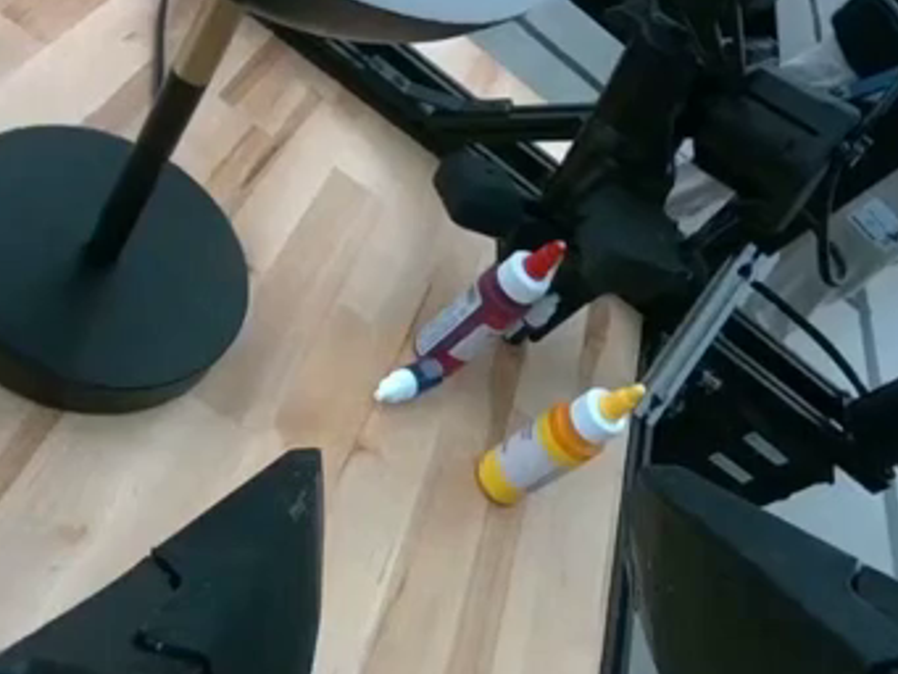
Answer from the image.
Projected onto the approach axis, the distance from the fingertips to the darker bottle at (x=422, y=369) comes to 36.6 cm.
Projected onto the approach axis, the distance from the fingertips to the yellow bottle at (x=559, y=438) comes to 31.6 cm.
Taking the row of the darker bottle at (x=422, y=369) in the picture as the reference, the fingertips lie below it.
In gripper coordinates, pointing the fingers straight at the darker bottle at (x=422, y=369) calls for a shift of 0.3 cm to the left and 12.9 cm down.
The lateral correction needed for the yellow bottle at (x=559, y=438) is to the right.
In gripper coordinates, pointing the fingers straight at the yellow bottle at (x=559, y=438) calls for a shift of 7.0 cm to the right and 14.9 cm down.
